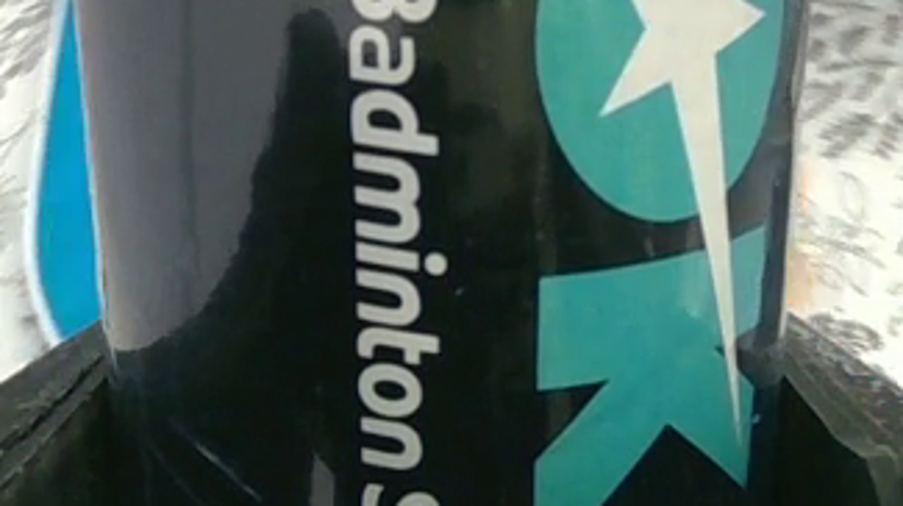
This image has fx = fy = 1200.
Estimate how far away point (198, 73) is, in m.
0.09
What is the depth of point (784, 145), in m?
0.10
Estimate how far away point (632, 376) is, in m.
0.09
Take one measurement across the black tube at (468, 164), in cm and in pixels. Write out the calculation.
Physical size ≈ 5.6 cm
Opposite edges: (93, 164), (787, 164)
Size in pixels = 787 - 93 = 694 px
